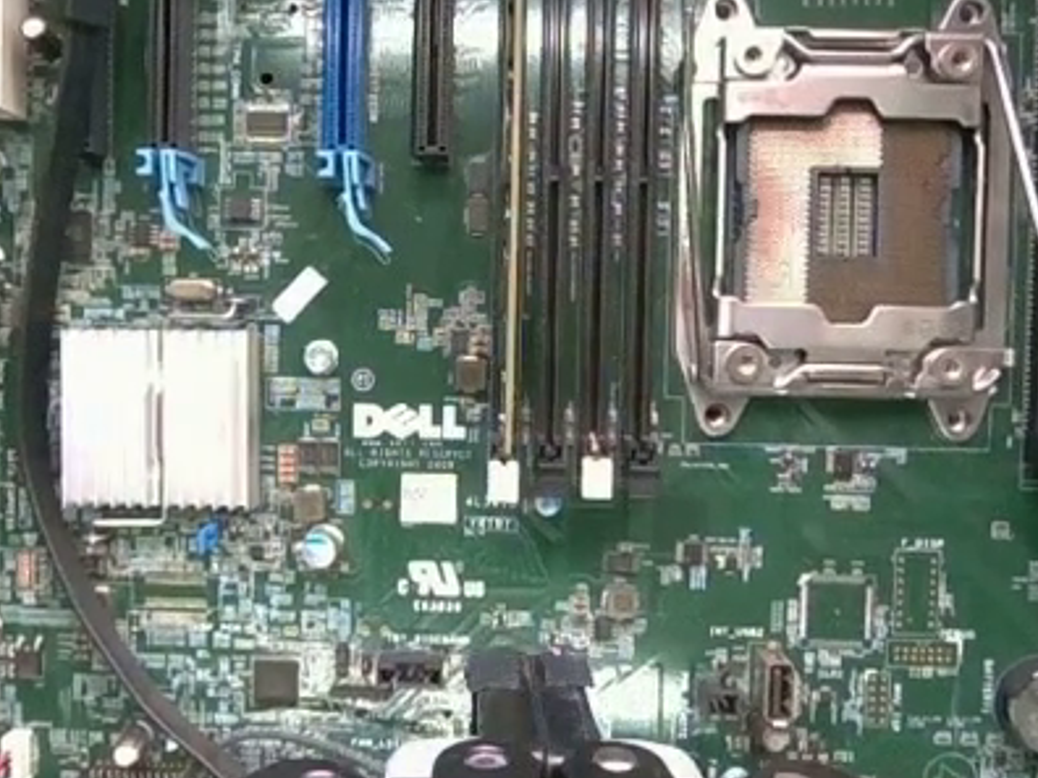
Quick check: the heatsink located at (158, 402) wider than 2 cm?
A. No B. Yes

B.

